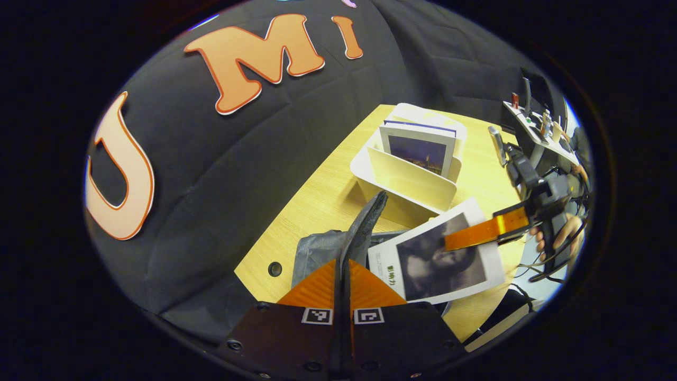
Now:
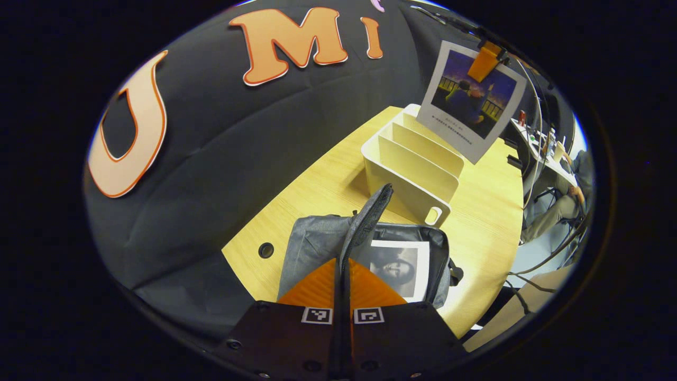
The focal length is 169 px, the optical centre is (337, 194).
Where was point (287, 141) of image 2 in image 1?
[278, 161]
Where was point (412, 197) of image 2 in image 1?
[409, 210]
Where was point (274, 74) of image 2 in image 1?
[247, 97]
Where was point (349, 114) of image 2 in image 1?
[338, 121]
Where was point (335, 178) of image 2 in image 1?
[332, 191]
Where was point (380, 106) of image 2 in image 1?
[369, 106]
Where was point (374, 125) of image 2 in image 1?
[367, 127]
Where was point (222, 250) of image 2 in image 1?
[235, 271]
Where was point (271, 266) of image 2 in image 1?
[281, 283]
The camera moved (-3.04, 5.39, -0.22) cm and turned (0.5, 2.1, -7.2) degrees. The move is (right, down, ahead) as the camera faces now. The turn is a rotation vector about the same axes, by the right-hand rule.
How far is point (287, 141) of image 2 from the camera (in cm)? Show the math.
Same point in image 1: (278, 161)
Lens distortion: too large to triangulate
Depth ≈ 48.1 cm
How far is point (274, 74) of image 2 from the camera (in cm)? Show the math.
Same point in image 1: (247, 97)
Lens distortion: too large to triangulate
Depth ≈ 29.2 cm
